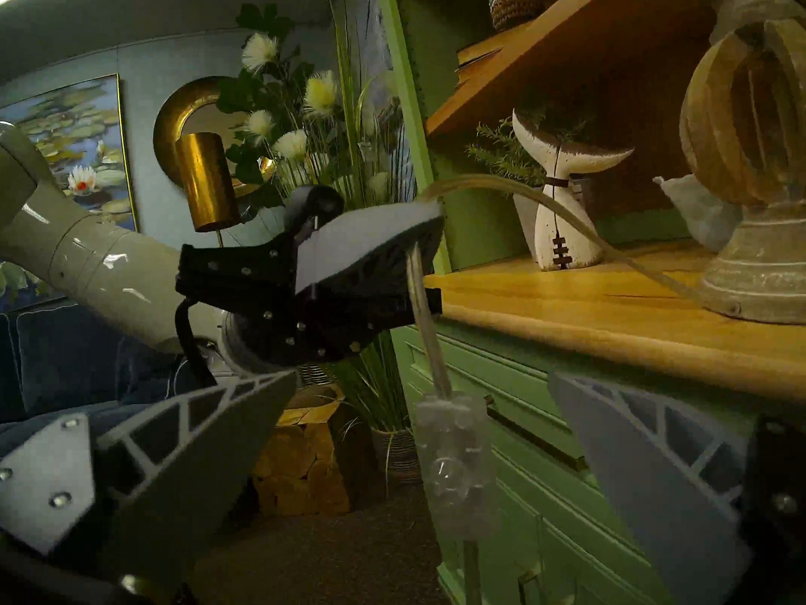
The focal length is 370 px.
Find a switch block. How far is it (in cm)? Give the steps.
Pixel: (460, 465)
Opposite edges: (422, 471), (493, 462)
Size in pixels = √((493 - 422)² + (471 - 462)²) = 72 px
True size ≈ 2.6 cm
Depth = focal length · true size / size in pixels = 370 · 2.6 / 72 = 13.4 cm
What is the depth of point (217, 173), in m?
1.573
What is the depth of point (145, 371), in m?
1.275
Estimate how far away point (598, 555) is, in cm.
28.9
